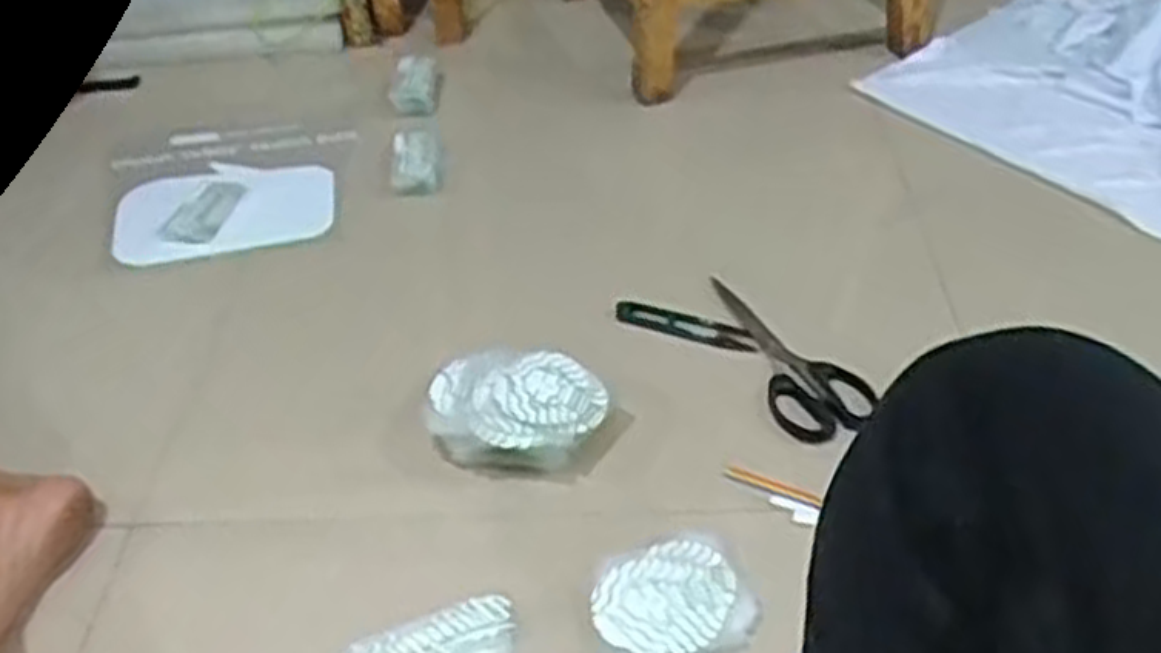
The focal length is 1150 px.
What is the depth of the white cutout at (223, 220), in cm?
105.9
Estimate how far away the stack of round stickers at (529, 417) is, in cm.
80.8
